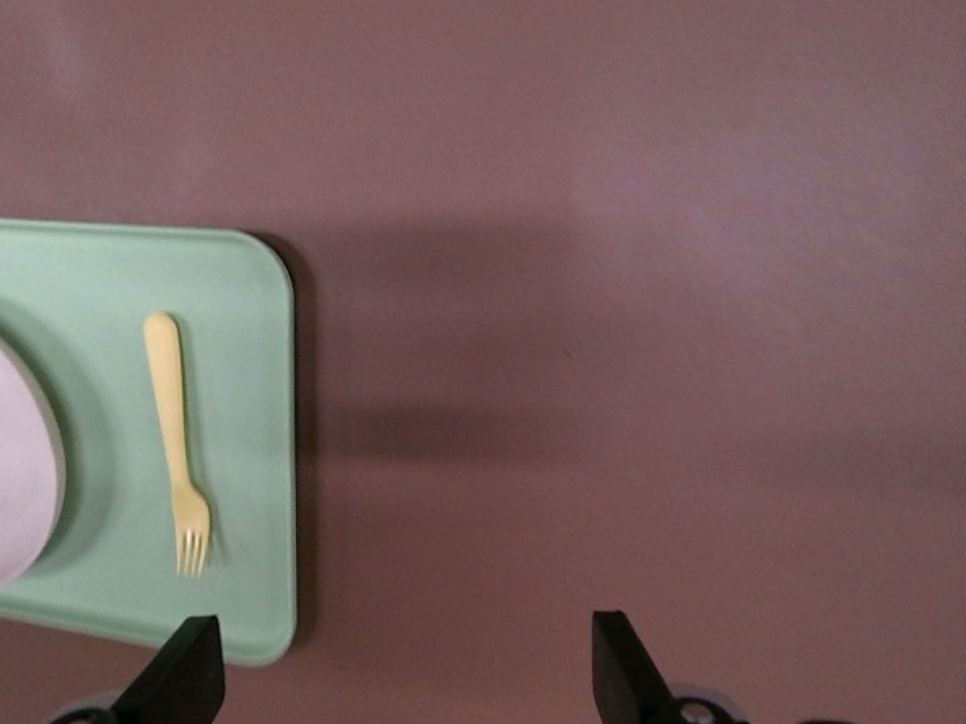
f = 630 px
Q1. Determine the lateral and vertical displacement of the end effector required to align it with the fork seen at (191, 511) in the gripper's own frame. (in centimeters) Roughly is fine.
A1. Left by 15 cm / down by 4 cm

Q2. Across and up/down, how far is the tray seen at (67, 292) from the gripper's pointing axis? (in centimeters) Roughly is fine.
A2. Left by 21 cm / up by 10 cm

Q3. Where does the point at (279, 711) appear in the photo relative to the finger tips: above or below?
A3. Below

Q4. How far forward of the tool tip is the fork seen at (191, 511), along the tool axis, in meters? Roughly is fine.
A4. 0.22 m

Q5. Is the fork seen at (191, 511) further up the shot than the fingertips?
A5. Yes

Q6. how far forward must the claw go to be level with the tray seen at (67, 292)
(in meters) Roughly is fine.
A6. 0.22 m

